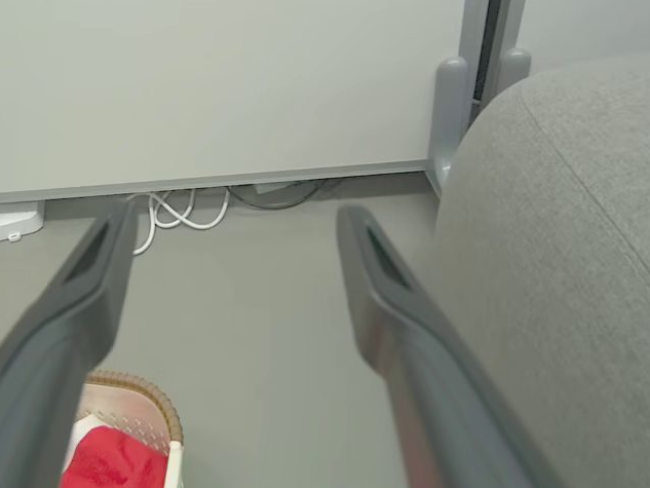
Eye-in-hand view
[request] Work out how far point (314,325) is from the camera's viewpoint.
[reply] I'd say 0.661m.
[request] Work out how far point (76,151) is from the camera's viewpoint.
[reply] I'd say 0.709m.
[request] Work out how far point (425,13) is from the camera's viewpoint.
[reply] I'd say 0.630m.
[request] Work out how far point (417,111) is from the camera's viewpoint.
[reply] I'd say 0.725m.
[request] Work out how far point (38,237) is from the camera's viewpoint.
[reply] I'd say 0.786m.
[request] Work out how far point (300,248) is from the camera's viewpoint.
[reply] I'd say 0.765m.
